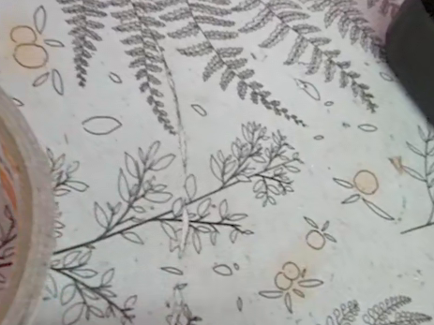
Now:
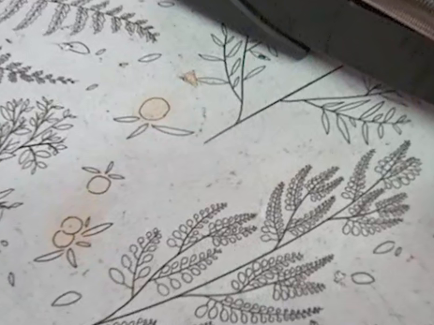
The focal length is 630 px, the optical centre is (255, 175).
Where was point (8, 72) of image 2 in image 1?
[251, 91]
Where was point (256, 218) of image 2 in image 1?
[431, 322]
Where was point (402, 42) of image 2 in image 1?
out of view
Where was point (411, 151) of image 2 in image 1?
out of view
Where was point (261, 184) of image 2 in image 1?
out of view
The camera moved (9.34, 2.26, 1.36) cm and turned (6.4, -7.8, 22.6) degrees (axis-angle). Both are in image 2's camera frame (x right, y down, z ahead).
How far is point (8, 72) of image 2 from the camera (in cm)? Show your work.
In image 1: (251, 91)
Lens distortion: small, but non-square pixels can throw off triangulation
Depth by eye: about 18.7 cm
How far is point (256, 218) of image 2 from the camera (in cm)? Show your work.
In image 1: (431, 322)
Lens distortion: small, but non-square pixels can throw off triangulation
Depth by eye: about 16.2 cm
